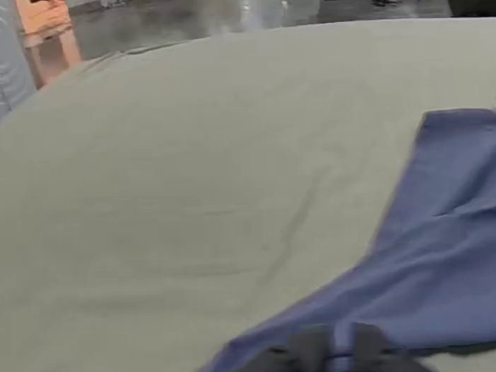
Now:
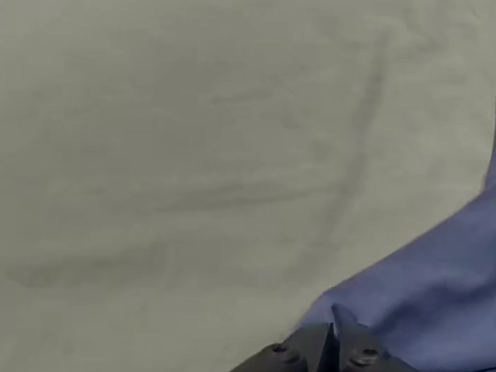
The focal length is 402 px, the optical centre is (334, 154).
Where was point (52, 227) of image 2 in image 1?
[99, 283]
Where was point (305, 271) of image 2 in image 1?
[242, 311]
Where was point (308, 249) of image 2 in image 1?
[246, 300]
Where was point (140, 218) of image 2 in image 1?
[155, 280]
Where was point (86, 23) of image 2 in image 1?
[118, 144]
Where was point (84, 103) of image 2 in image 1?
[120, 208]
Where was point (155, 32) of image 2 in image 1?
[169, 160]
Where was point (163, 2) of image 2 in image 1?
[175, 135]
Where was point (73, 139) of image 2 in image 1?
[112, 231]
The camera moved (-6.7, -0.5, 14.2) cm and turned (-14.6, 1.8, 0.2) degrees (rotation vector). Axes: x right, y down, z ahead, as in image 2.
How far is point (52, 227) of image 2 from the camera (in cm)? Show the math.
Same point in image 1: (99, 283)
Lens distortion: too large to triangulate
Depth by eye: about 18.7 cm
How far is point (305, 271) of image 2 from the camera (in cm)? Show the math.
Same point in image 1: (242, 311)
Lens distortion: too large to triangulate
Depth by eye: about 16.5 cm
